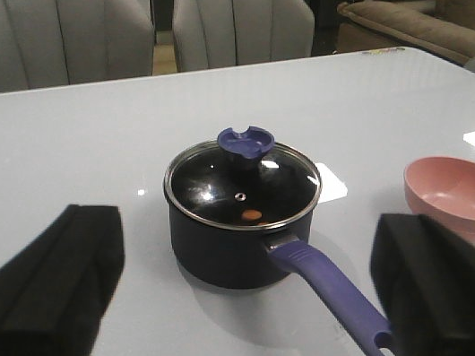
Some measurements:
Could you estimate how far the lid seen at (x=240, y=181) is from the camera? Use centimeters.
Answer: 46.1 centimeters
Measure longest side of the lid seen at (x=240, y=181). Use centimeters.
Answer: 16.9 centimeters
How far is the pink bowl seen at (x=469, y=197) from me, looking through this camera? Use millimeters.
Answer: 576 millimeters
